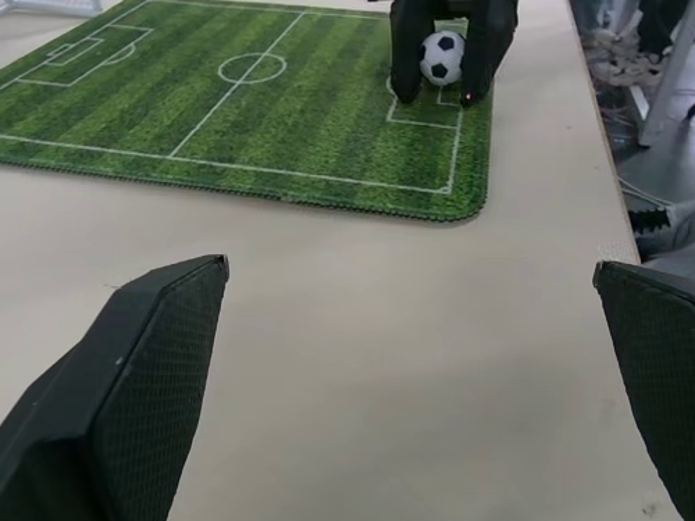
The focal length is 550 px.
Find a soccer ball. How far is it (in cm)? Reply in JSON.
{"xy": [444, 47], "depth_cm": 22.3}
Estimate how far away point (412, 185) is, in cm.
19.1
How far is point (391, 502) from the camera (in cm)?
10.9
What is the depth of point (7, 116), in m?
0.228
